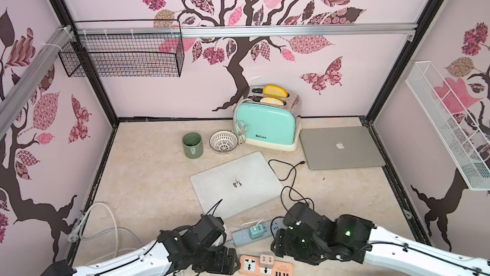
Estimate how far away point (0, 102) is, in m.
0.660
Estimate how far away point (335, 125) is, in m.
1.201
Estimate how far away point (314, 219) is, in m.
0.570
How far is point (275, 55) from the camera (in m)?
1.041
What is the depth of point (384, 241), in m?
0.497
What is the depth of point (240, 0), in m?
0.886
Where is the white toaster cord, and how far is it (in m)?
(241, 130), 1.045 m
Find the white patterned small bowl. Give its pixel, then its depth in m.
(223, 141), 1.132 m
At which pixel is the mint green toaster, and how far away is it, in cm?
(270, 121), 102.2 cm
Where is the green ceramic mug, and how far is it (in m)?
(193, 142), 1.077 m
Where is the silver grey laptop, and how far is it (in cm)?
(324, 148), 111.5 cm
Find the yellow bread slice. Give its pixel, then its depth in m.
(269, 90), 1.072 m
